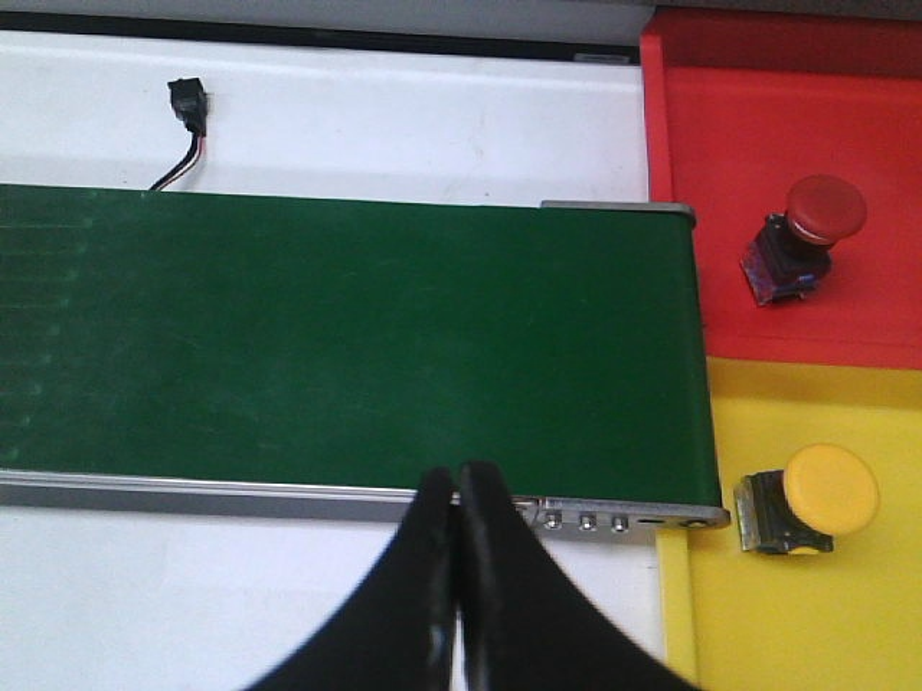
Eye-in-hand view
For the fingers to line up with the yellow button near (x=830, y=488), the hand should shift 5.9 in right.
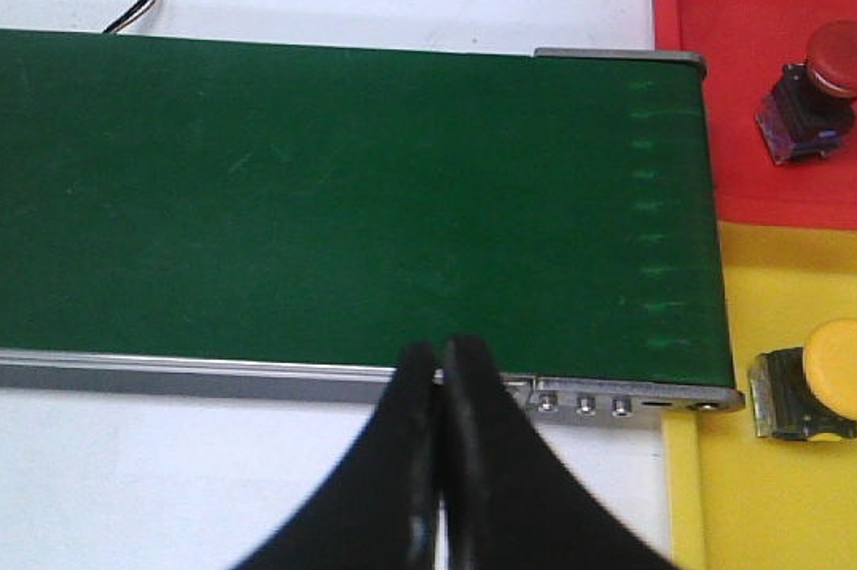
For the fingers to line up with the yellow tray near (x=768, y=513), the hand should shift 5.4 in right.
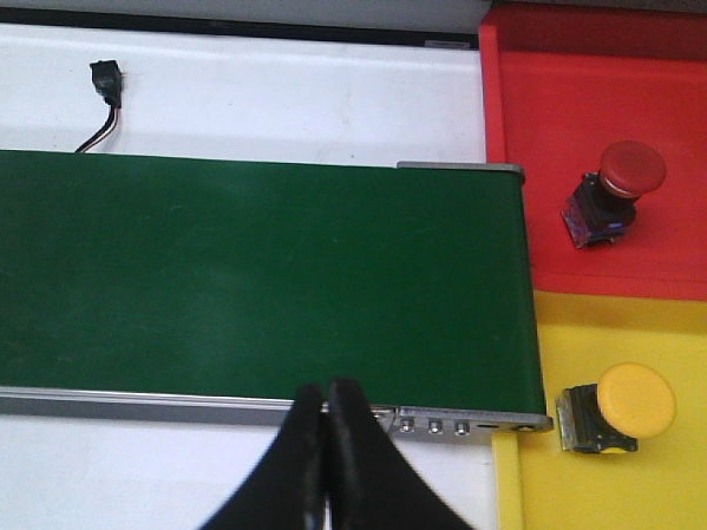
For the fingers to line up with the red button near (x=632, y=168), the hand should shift 7.1 in right.
